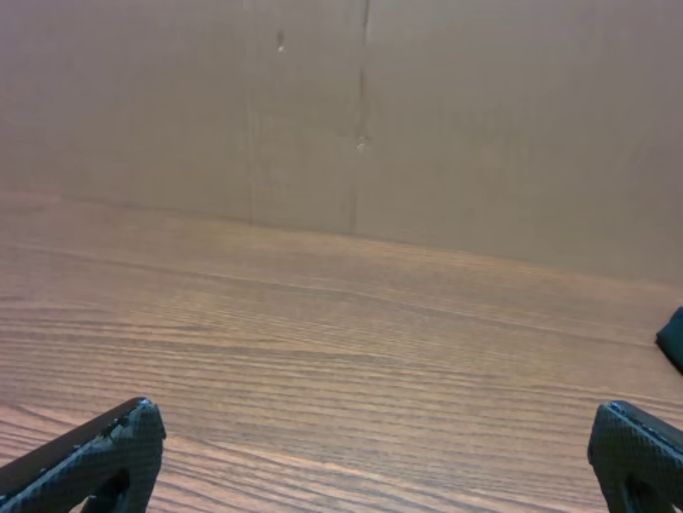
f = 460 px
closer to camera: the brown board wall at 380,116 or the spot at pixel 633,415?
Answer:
the spot at pixel 633,415
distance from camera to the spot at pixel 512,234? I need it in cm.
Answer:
59.6 cm
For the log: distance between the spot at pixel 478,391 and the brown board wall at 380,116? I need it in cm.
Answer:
34.7 cm
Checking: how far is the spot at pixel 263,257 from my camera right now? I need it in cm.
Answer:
57.4 cm
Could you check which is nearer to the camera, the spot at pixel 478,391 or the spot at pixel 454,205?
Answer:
the spot at pixel 478,391
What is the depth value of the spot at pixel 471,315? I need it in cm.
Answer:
48.1 cm
